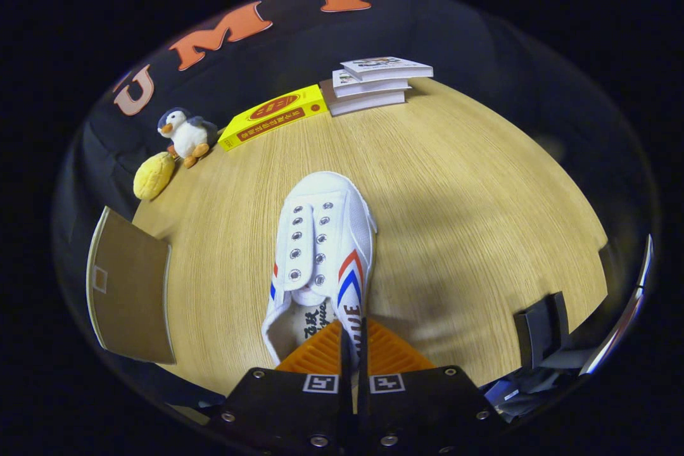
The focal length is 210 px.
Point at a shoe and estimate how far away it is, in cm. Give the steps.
Pixel: (322, 253)
Opposite edges: (274, 263), (368, 277)
Size in pixels = √((368 - 274)² + (277 - 263)²) = 95 px
Real size ≈ 7.3 cm
Depth = focal length · real size / size in pixels = 210 · 7.3 / 95 = 16.1 cm
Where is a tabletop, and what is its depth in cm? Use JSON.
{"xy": [467, 209], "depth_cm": 19.5}
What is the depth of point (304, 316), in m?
0.152
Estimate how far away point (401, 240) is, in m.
0.196
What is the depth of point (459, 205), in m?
0.200
